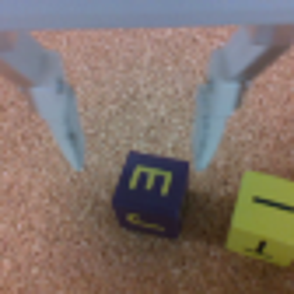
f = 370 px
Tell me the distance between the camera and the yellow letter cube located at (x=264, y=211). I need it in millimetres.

182

